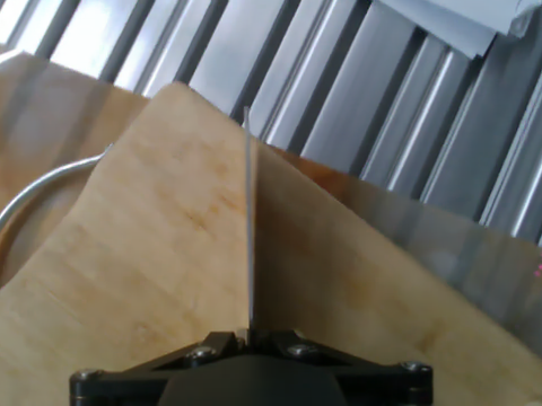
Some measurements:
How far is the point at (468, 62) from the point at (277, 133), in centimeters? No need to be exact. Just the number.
13
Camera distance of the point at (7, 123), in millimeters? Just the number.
293
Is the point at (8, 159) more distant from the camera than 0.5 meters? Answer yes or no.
no
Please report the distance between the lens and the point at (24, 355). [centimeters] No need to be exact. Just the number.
27
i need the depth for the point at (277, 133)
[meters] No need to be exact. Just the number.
0.31
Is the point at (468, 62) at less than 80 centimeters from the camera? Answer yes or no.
yes
